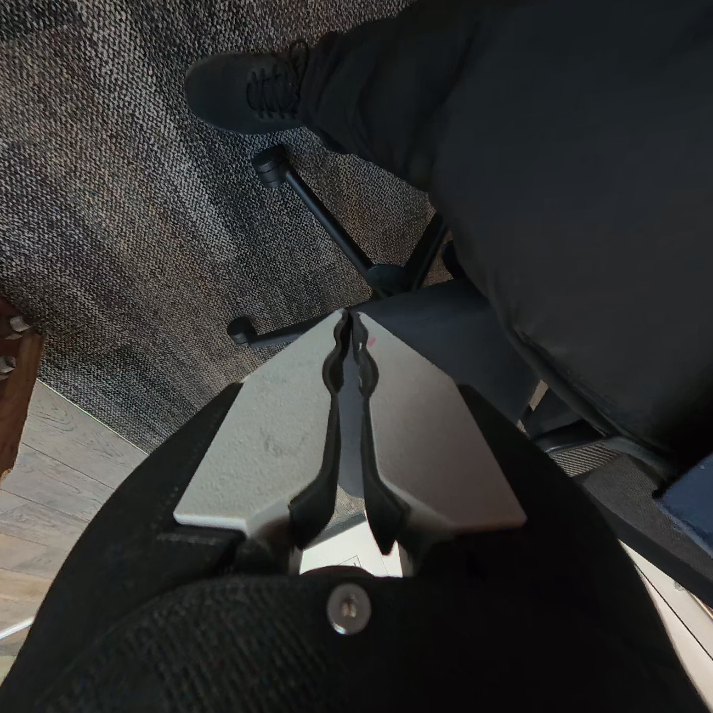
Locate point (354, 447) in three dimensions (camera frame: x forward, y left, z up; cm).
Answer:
(60.3, 0.3, -14.8)

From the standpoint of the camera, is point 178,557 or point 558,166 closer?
point 178,557

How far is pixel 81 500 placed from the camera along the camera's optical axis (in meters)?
1.148

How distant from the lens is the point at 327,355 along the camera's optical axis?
106 mm

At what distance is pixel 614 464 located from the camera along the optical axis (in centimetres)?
61.6

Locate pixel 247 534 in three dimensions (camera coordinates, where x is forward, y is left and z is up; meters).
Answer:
(0.063, 0.018, -0.030)

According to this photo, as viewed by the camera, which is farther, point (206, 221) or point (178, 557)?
point (206, 221)

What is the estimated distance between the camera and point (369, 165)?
76.6 cm

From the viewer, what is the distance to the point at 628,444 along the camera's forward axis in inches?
7.27

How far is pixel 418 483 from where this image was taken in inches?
2.81

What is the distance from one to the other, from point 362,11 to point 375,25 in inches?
11.77

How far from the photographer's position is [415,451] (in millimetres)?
78

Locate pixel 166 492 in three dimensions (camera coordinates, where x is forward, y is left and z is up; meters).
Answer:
(0.069, 0.035, -0.025)

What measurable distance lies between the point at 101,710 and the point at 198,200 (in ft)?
2.539

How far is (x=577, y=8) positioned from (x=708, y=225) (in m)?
0.120

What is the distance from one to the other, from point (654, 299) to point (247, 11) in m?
0.674

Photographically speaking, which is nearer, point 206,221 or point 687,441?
point 687,441

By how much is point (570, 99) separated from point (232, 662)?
0.762 ft

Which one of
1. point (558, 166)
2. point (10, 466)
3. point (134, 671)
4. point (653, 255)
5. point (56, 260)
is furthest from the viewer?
point (56, 260)

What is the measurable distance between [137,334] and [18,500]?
686 millimetres

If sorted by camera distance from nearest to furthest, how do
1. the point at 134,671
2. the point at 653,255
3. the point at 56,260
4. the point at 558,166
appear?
the point at 134,671 → the point at 653,255 → the point at 558,166 → the point at 56,260

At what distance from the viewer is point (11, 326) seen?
63.5cm

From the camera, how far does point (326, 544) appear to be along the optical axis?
6.797ft
